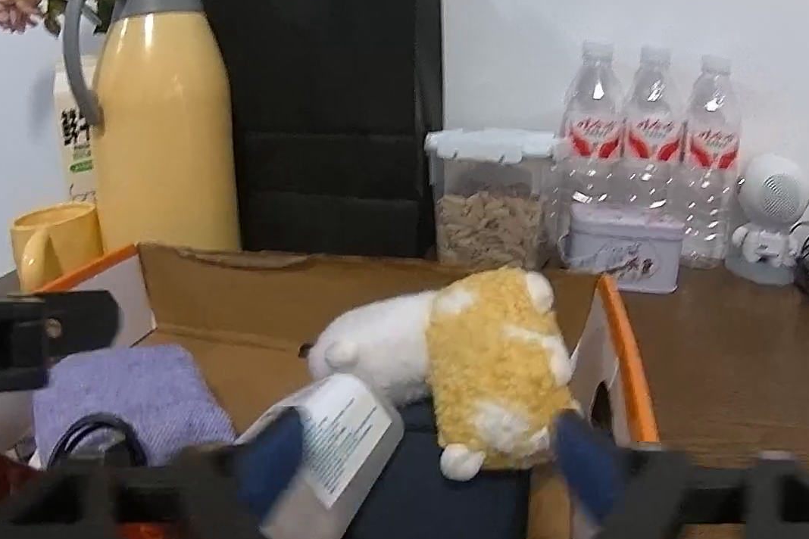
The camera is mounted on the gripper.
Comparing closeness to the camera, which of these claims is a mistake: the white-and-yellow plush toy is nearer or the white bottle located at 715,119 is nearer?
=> The white bottle is nearer.
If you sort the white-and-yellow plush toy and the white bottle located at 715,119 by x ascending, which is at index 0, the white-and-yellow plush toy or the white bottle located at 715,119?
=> The white-and-yellow plush toy.
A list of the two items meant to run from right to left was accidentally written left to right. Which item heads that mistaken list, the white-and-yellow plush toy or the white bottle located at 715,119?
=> The white-and-yellow plush toy.
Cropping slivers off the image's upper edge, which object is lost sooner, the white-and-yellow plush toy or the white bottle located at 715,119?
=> The white bottle.
